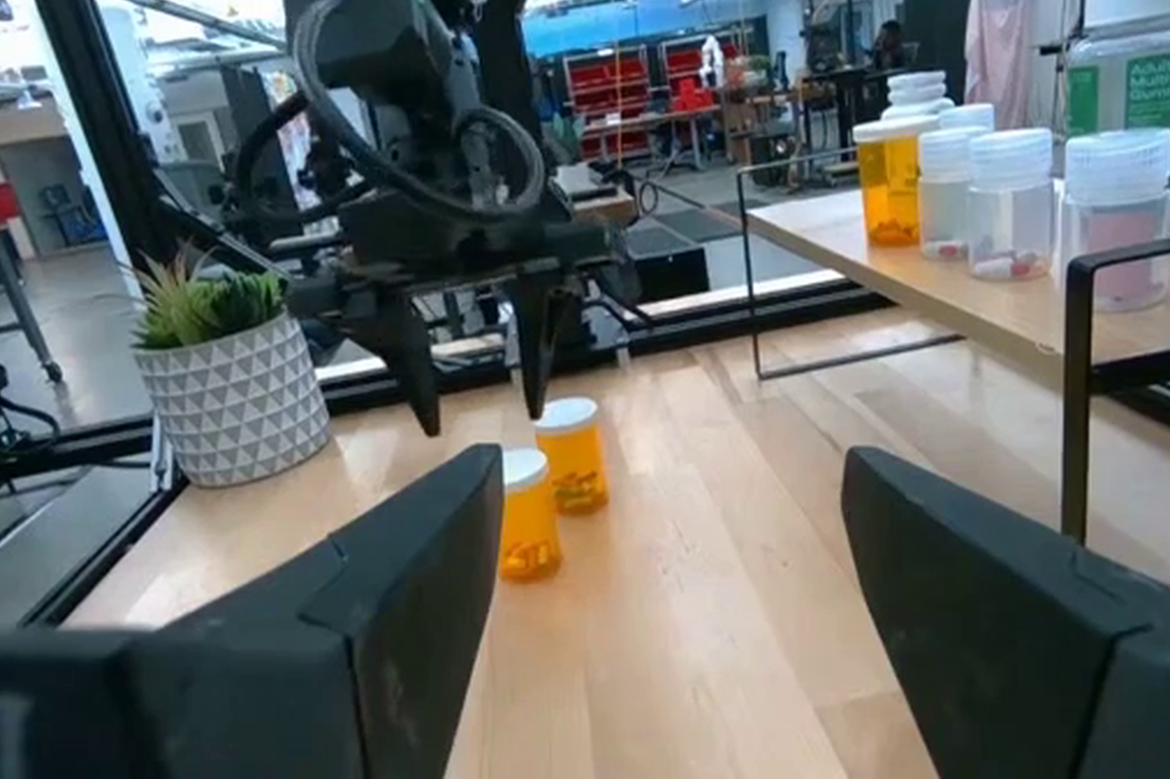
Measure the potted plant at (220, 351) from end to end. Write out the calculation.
Actual span: about 17.3 cm
Opposite edges: (196, 279), (262, 477)
Span in the image = sqrt((262 - 196)^2 + (477 - 279)^2) = 209 px
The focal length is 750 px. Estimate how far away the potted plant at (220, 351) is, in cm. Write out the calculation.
Depth = focal length * actual span / span in the image = 750 * 17.3 / 209 = 62.1 cm
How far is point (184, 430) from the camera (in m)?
0.620
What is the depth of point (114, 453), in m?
0.729
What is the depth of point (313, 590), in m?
0.065
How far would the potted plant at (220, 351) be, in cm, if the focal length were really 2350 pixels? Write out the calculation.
Depth = focal length * actual span / span in the image = 2350 * 17.3 / 209 = 194.5 cm
